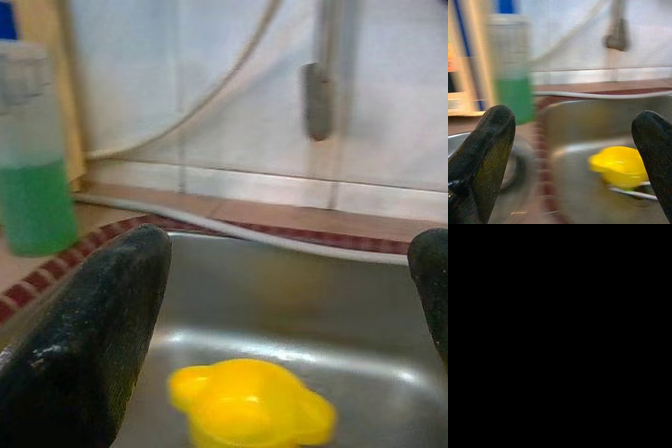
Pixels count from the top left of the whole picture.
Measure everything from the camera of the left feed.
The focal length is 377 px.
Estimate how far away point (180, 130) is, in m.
0.448
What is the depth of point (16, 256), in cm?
32.6
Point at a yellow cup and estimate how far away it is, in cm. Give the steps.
Position in the image: (251, 406)
Endpoints: (171, 402), (330, 402)
Size in pixels = 330 - 171 = 159 px
Physical size ≈ 13.7 cm
Distance = focal length · physical size / size in pixels = 377 · 13.7 / 159 = 32.5 cm
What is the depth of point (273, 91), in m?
0.413
